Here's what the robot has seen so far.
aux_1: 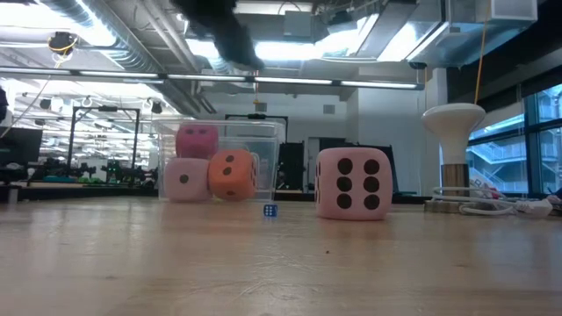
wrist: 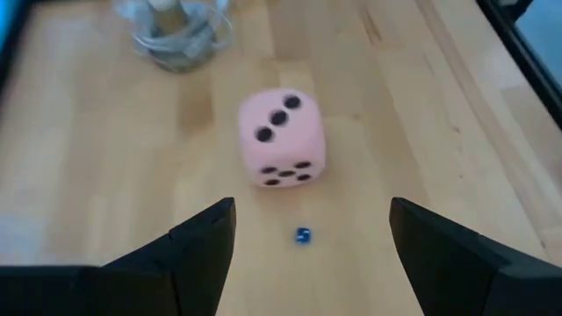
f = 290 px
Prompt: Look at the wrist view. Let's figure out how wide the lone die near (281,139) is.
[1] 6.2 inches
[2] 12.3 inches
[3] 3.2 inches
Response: [3]

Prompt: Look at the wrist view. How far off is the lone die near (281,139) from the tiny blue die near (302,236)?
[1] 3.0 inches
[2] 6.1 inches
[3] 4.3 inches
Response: [3]

